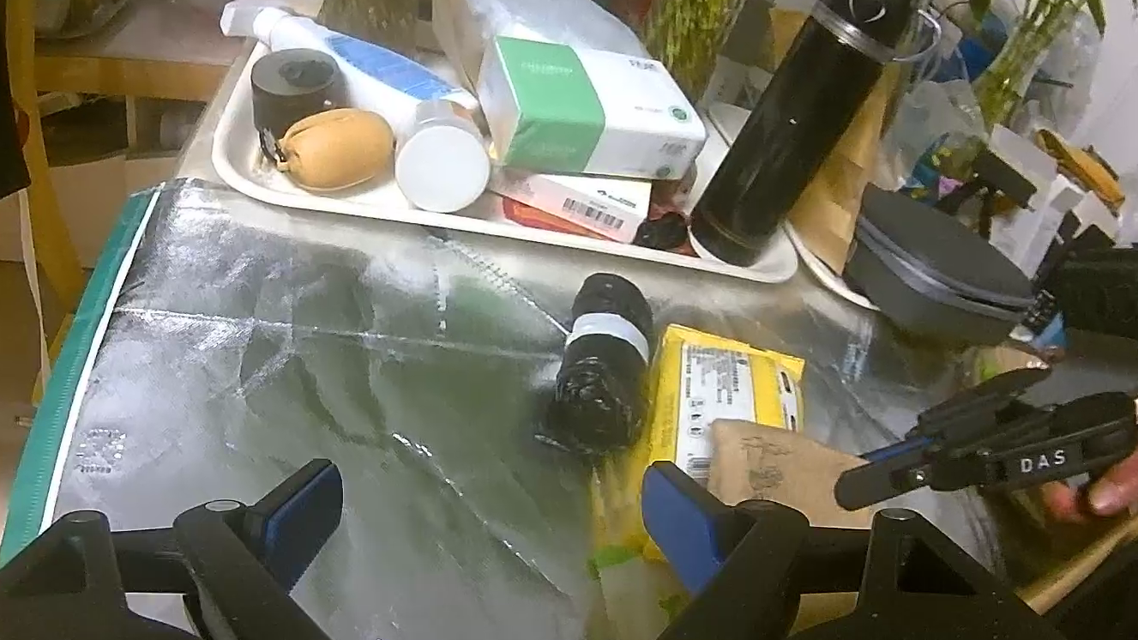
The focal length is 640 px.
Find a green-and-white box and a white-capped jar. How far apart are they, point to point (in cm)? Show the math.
Green-and-white box: at (585, 106), depth ≈ 36.2 cm
White-capped jar: at (443, 166), depth ≈ 34.8 cm
Difference across the image ≈ 9.3 cm
Depth difference = 36.2 − 34.8 = 1.4 cm
Distance = √(difference across the image² + depth difference²) = √(9.3² + 1.4²) = 9.4 cm
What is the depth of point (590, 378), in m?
0.29
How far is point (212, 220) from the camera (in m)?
0.33
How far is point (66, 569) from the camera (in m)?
0.07
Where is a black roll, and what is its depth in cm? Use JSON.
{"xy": [602, 364], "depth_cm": 29.7}
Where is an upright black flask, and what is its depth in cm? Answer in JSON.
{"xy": [799, 115], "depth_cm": 36.9}
